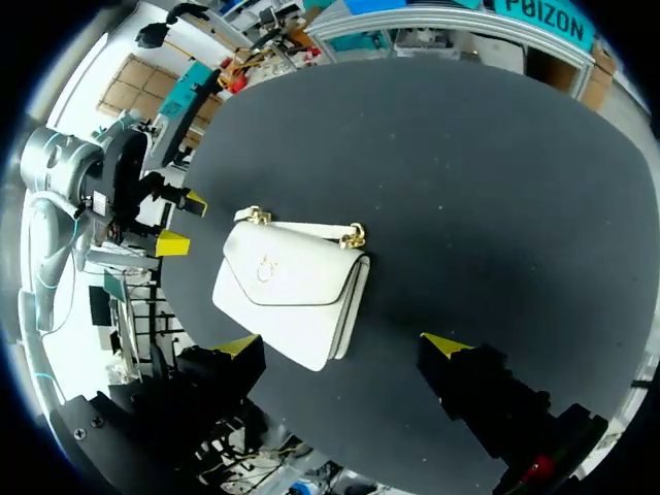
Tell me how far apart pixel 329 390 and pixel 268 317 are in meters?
0.129

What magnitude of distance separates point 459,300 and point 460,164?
6.15 inches

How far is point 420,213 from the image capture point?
0.758ft

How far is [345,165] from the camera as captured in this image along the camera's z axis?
280mm

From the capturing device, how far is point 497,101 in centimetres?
19.1

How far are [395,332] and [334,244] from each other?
0.384 ft

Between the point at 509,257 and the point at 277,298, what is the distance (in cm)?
25.4

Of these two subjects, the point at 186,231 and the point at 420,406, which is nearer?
the point at 420,406

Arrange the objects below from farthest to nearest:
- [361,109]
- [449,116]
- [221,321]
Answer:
[221,321] > [361,109] > [449,116]

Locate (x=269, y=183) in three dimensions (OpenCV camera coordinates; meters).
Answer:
(-0.123, -0.124, 0.342)

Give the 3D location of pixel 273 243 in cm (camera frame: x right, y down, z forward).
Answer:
(-8.0, -1.4, 24.6)

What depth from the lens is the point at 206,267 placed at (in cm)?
40.0

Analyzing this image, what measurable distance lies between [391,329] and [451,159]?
0.212 meters

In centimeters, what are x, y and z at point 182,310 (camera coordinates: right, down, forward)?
(-42.3, 14.4, 45.0)

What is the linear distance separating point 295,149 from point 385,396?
1.268ft

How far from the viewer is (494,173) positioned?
19.5cm

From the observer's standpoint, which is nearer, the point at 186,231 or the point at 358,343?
the point at 358,343

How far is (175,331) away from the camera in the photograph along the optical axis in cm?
133.0

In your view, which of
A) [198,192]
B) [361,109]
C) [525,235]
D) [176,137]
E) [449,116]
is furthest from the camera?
[176,137]

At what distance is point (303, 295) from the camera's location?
214 mm

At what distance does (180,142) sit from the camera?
0.892 meters

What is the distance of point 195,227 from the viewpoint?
44.7cm

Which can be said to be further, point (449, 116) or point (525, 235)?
point (449, 116)
